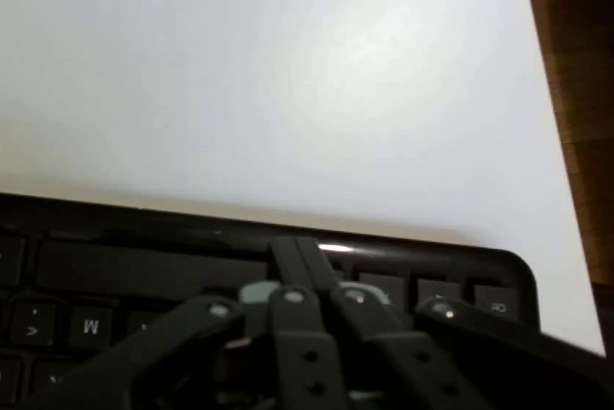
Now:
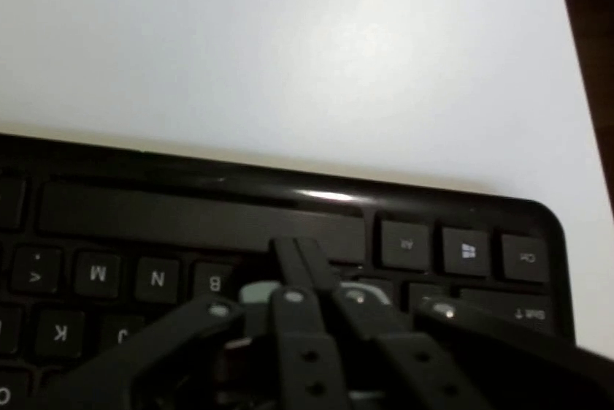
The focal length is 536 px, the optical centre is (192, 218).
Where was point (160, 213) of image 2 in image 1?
[150, 268]
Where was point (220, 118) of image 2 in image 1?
[209, 172]
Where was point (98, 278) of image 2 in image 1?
[91, 331]
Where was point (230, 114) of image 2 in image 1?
[218, 169]
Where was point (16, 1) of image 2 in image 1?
[17, 64]
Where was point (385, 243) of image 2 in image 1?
hidden
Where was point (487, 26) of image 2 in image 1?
[465, 81]
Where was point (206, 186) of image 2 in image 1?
[193, 242]
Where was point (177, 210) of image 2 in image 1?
[166, 266]
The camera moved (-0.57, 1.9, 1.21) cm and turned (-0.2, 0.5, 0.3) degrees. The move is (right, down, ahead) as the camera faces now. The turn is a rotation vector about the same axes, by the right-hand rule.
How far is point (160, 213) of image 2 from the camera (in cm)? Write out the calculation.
Match in image 1: (150, 268)
Lens distortion: small
Without the rotation = (150, 268) rotated by (0.2, -0.5, -0.3) degrees = (146, 266)
Shift in y = 266 - 213 = 53 px
Pixels from centre = 266 - 218 = 48 px
Depth = (focal length * move down - pixels from centre * move ahead) / shift = (536 * 1.9 - 48 * 1.21) / 53 = (1018.4 - 58.08) / 53 = 960.32 / 53 = 18.1 cm
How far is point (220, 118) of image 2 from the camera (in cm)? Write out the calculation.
Match in image 1: (209, 172)
Lens distortion: small
Without the rotation = (209, 172) rotated by (0.2, -0.5, -0.3) degrees = (204, 170)
Shift in y = 170 - 118 = 52 px
Pixels from centre = 170 - 218 = -48 px
Depth = (focal length * move down - pixels from centre * move ahead) / shift = (536 * 1.9 - (-48) * 1.21) / 52 = (1018.4 - (-58.08)) / 52 = 1076.48 / 52 = 20.7 cm
